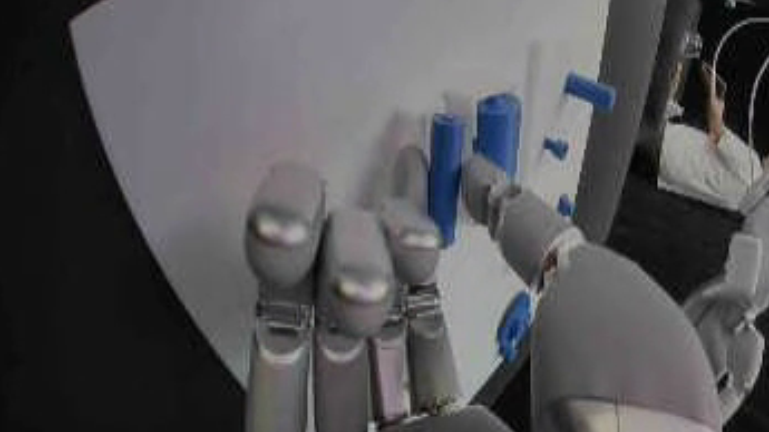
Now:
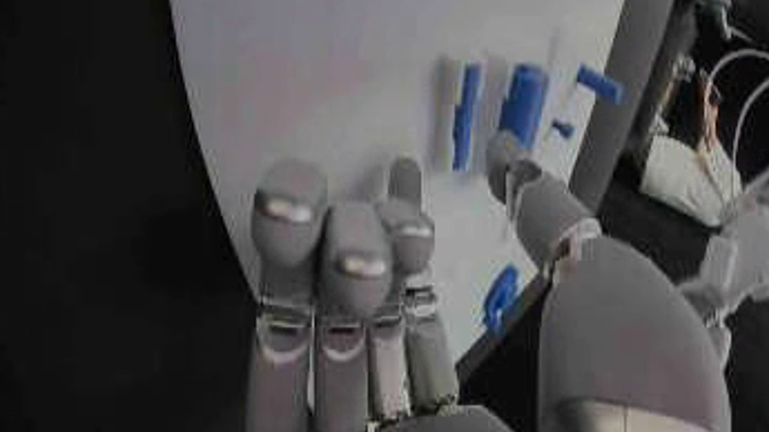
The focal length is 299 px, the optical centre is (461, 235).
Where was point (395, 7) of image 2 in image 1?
[336, 74]
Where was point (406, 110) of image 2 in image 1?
[368, 172]
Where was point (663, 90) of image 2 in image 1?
[672, 72]
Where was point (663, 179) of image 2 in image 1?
[679, 168]
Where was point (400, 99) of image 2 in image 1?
[359, 164]
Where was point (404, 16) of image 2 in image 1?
[348, 80]
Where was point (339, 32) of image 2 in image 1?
[279, 116]
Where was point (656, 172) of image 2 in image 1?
[671, 162]
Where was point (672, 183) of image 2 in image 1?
[688, 172]
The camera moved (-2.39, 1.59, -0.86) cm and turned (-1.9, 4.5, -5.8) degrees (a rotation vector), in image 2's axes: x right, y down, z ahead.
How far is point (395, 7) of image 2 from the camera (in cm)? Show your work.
Same point in image 1: (336, 74)
Lens distortion: too large to triangulate
Depth by eye ~ 10.6 cm
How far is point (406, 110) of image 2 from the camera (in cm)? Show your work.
Same point in image 1: (368, 172)
Lens distortion: too large to triangulate
Depth by eye ~ 13.6 cm
